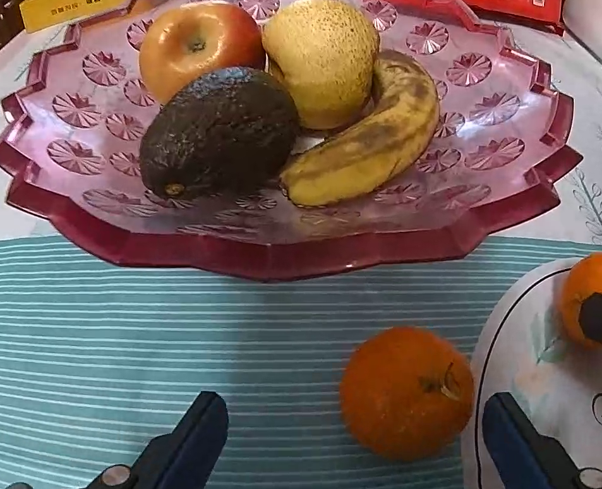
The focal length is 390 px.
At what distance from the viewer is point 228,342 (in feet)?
0.485

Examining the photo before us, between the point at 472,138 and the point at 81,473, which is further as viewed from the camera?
the point at 472,138

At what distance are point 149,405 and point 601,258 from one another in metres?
0.203

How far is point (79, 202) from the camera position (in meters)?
0.107

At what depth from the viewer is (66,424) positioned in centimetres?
12.4

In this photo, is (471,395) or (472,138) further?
(472,138)

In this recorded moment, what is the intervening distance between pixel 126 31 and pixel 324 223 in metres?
0.192

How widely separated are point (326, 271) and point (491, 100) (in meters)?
0.162

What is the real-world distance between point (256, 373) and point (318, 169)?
0.084m

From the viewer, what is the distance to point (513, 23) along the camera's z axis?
0.406m

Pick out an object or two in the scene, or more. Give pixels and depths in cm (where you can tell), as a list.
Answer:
- banana (372, 139): 15.9 cm
- avocado (220, 133): 13.7 cm
- white plate (517, 310): 16.0 cm
- pear (321, 57): 16.3 cm
- apple (195, 48): 17.5 cm
- pink glass fruit dish (56, 120)

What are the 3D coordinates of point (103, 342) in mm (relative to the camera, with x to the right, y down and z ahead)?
(-85, 38, 145)

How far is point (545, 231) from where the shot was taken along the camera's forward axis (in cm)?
19.0

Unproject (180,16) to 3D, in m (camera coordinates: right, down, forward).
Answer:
(-0.065, -0.119, 0.170)

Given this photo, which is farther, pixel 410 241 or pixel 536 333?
pixel 536 333

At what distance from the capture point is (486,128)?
174 millimetres

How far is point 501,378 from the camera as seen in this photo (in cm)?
14.1

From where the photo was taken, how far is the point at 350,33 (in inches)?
6.39
